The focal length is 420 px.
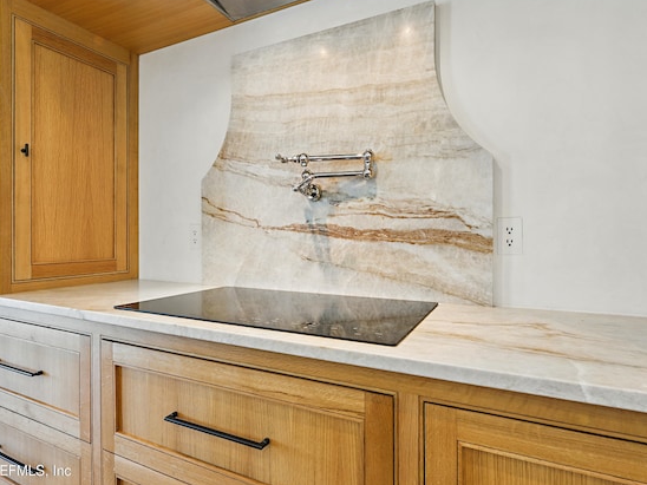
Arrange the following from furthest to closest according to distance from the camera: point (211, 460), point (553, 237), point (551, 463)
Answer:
1. point (553, 237)
2. point (211, 460)
3. point (551, 463)

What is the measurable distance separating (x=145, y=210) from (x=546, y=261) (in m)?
1.69

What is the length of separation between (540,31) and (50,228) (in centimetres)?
186

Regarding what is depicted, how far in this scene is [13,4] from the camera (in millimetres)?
1525

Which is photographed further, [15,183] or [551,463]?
[15,183]

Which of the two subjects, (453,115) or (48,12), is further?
(48,12)

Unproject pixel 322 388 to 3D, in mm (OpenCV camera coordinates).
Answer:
(-1, 299, 865)

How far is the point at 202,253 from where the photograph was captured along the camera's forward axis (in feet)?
5.86

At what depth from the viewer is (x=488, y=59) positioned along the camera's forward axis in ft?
4.23

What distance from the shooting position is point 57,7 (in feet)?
5.27

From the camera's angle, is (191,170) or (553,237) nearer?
(553,237)

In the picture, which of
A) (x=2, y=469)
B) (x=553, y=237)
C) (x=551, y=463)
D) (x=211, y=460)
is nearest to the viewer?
(x=551, y=463)

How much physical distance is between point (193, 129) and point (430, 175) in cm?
109

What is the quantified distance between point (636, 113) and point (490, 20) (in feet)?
1.61

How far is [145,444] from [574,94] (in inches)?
59.2

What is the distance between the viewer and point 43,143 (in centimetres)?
165

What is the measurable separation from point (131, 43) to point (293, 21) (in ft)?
2.68

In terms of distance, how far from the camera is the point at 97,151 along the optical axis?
1.86 metres

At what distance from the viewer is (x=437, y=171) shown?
133cm

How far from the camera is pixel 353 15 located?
1.48m

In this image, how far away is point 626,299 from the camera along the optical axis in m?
1.13

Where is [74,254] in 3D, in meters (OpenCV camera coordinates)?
(-1.05, 0.05, 1.77)

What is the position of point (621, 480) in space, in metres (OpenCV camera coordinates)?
(0.45, 0.36, 0.64)
